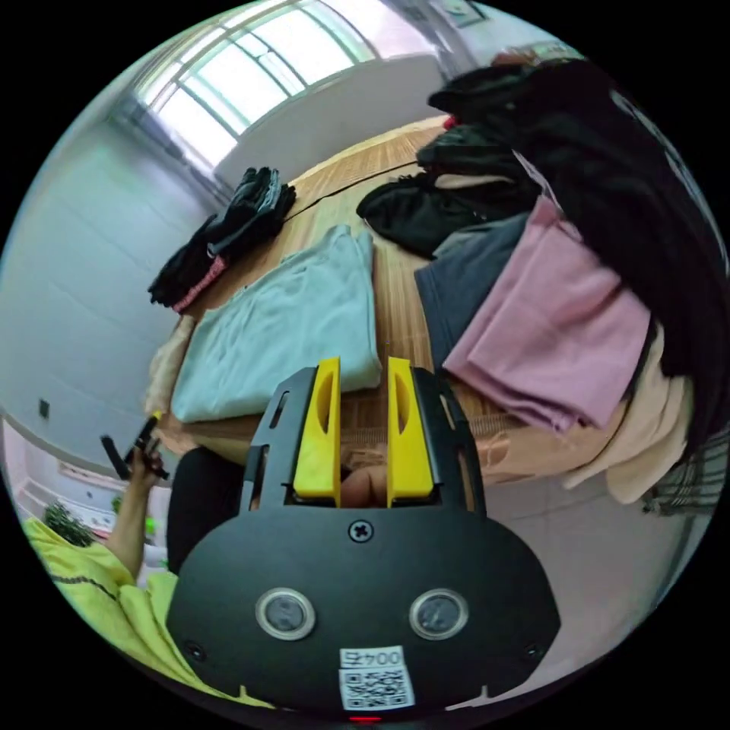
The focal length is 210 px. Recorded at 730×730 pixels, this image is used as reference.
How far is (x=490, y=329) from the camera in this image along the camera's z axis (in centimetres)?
14.3

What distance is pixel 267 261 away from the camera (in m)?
0.47

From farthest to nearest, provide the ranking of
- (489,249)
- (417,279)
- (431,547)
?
(417,279) → (489,249) → (431,547)

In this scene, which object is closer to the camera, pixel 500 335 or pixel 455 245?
pixel 500 335

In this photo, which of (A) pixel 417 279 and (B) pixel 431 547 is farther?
(A) pixel 417 279

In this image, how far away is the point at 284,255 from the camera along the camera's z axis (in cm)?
43.4

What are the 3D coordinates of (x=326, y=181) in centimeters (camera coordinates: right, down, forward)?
(-14.4, -68.6, 57.7)

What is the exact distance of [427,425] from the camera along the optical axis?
7.9 centimetres

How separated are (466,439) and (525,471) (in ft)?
0.50

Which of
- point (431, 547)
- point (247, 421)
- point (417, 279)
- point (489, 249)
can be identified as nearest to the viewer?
point (431, 547)

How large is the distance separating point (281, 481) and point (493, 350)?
152 millimetres

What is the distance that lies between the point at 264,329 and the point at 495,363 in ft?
0.99

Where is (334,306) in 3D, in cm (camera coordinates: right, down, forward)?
(-3.8, -7.7, 24.1)

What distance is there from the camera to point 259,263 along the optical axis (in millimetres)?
495

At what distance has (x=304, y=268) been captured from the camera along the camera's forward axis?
32.2 centimetres

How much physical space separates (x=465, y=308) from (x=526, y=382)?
83 millimetres

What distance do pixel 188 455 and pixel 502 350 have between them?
1.723ft

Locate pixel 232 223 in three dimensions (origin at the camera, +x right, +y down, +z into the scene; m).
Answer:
(-0.409, -0.449, 0.477)

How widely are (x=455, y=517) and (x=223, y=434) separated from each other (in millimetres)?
354

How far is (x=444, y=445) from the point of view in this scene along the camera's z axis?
0.234 feet

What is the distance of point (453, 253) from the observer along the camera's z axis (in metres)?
0.19

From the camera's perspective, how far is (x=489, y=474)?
0.16 m
